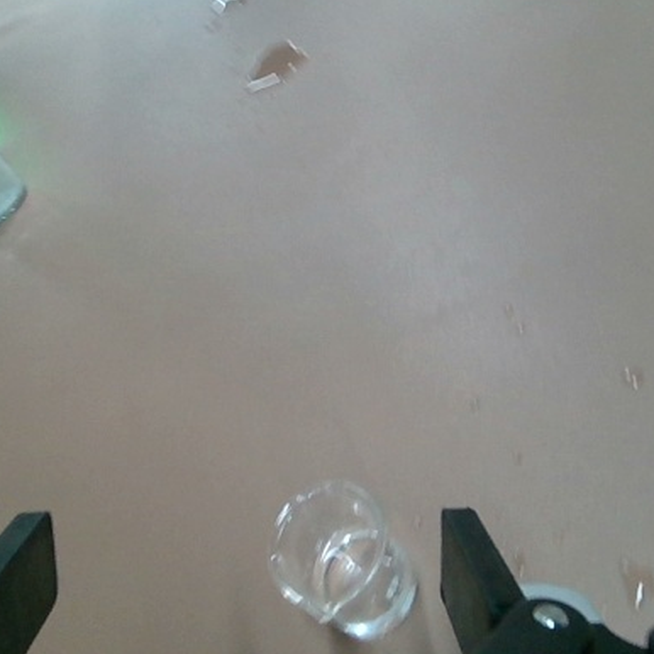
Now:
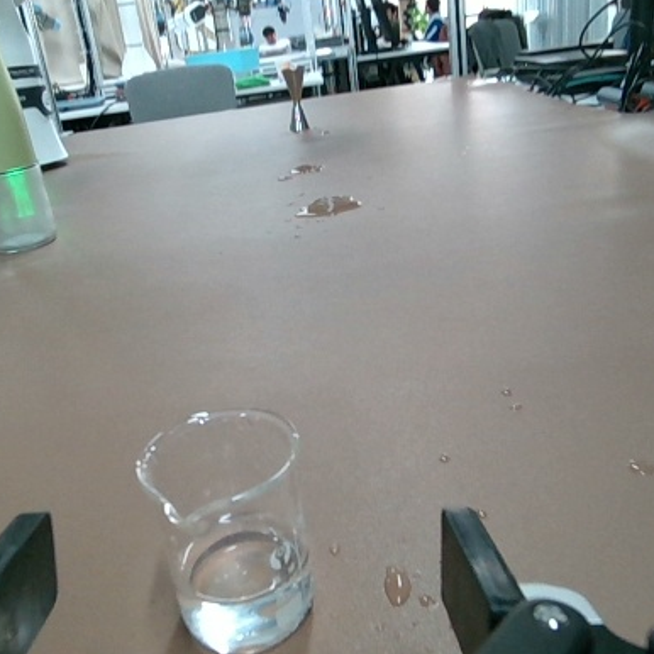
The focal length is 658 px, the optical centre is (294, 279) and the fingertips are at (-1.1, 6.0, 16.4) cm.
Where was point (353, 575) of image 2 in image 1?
[436, 544]
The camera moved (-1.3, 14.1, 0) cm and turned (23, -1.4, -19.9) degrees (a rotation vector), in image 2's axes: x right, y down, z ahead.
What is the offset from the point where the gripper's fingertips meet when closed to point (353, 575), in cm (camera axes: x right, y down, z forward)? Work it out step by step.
In image 1: (436, 544)
Lens distortion: small
Without the rotation = (436, 544) rotated by (-23, 1.4, 19.9) degrees = (314, 986)
Shift in y = 986 − 575 = 411 px
Pixels from centre = 986 − 279 = 707 px
Depth = (focal length × move down − pixels from centre × move ahead) ÷ shift = (658 × 14.1 − 707 × 0) ÷ 411 = (9277.8 − 0) ÷ 411 = 9277.8 ÷ 411 = 22.6 cm
Right of the camera = (x − centre x) × depth ÷ focal length = (353 − 294) × 22.6 ÷ 658 = 2.0 cm
Down from the camera = (y − centre y) × depth ÷ focal length = (575 − 279) × 22.6 ÷ 658 = 10.2 cm
From the fingertips = (right, down, depth) − fingertips = (2.0, 10.2, 22.6) − (-1.1, 6.0, 16.4) = (3.1, 4.2, 6.2) cm
Between the fingers? no
